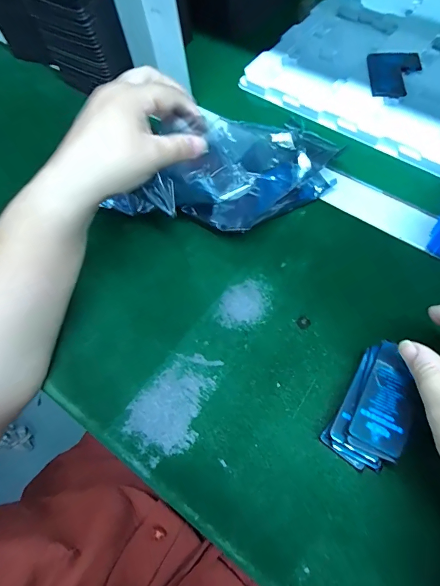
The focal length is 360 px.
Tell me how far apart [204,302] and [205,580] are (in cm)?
22.3

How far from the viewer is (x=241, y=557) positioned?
0.767ft

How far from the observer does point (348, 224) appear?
1.161ft

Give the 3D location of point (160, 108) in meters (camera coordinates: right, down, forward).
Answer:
(-0.043, -0.136, 0.276)

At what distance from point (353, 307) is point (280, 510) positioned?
0.170 meters

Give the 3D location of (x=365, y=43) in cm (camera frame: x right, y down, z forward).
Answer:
(19.2, -32.5, 47.9)

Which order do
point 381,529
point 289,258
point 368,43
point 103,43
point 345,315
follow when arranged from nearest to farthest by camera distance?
point 381,529, point 345,315, point 289,258, point 103,43, point 368,43

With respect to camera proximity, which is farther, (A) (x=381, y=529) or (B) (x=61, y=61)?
(B) (x=61, y=61)

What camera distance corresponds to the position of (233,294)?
0.326 metres

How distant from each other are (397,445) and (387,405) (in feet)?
0.086

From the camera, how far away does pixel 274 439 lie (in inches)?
10.49

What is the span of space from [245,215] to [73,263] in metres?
0.155

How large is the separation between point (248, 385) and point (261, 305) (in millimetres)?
72

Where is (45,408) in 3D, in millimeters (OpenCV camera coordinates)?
(-506, 339, 1080)

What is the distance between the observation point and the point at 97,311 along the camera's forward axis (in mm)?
335

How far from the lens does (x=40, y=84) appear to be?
49.2cm

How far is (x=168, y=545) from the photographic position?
287 millimetres

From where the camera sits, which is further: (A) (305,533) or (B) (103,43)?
(B) (103,43)

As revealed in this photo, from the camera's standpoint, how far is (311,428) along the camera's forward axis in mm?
267

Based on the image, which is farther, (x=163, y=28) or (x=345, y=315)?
(x=163, y=28)

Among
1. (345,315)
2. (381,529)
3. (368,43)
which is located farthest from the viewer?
(368,43)

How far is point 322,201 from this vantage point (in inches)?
14.44
